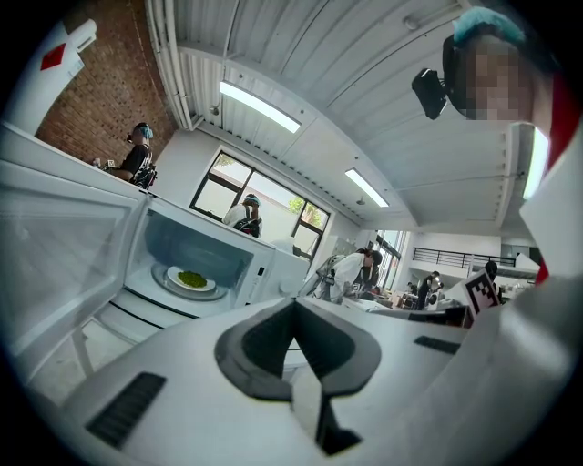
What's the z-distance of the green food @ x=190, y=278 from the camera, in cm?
About 33.8 cm.
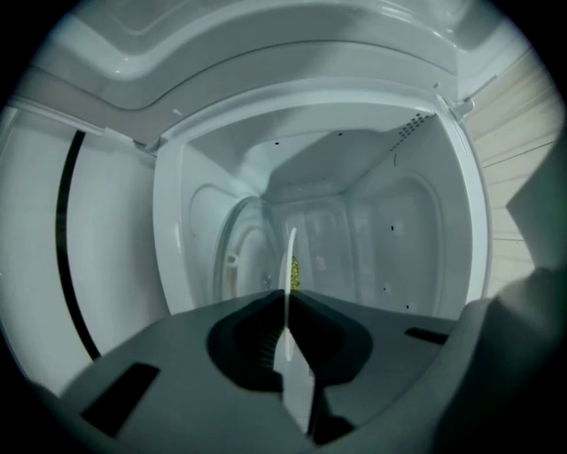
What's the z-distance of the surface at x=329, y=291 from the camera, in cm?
About 28.4 cm.
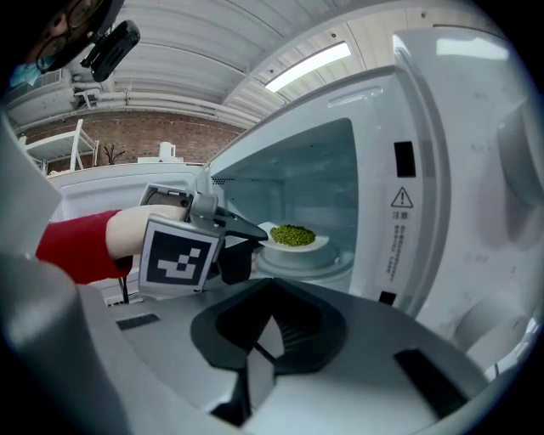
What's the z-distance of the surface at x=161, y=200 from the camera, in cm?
About 13.1 cm.
